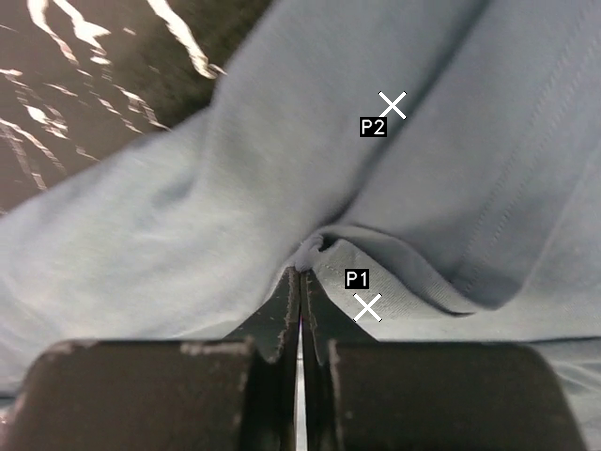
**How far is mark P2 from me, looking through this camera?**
12.2 cm.

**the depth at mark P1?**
16.7 cm.

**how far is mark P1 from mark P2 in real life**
8.9 cm.

